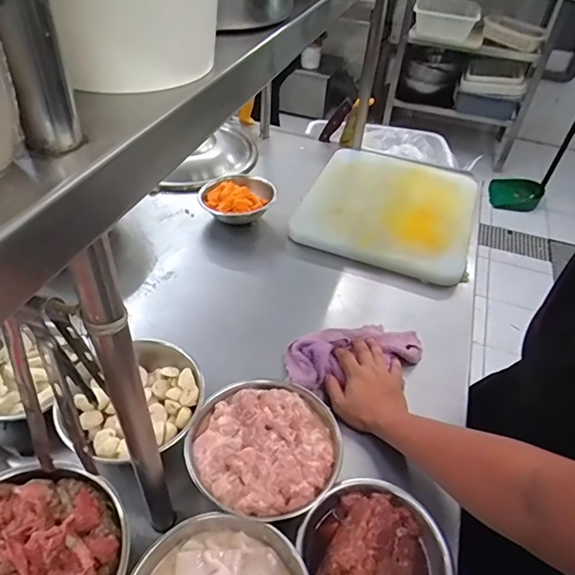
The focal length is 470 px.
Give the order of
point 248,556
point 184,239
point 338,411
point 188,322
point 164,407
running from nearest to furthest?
point 248,556 → point 164,407 → point 338,411 → point 188,322 → point 184,239

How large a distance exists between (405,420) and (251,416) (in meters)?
0.20

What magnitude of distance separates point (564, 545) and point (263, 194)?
794 mm

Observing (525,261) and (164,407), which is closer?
(164,407)

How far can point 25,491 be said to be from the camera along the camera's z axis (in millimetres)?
435

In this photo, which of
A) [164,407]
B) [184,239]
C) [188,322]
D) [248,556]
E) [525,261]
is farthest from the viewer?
[525,261]

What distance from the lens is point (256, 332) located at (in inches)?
29.56

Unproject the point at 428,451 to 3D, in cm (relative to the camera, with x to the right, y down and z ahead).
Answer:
(16.0, 18.6, 53.0)

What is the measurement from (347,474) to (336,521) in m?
0.11

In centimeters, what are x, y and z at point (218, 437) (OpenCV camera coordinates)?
(-7.9, 17.4, 54.1)

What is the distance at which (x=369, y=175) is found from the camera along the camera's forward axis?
1062mm

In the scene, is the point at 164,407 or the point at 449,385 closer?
the point at 164,407

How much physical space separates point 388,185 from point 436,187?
117 millimetres

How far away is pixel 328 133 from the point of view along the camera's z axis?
134.3 centimetres

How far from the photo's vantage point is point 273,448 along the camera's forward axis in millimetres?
536

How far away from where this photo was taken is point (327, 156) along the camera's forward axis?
133.8 centimetres

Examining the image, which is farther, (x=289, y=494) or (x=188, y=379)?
(x=188, y=379)

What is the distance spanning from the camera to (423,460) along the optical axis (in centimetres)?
53.5

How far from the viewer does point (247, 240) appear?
38.26 inches

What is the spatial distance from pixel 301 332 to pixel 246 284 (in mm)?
140

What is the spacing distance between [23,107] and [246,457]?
1.370ft

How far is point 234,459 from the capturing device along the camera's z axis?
515mm

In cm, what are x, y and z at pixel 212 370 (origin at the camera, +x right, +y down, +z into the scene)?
(-11.5, 12.7, 71.7)
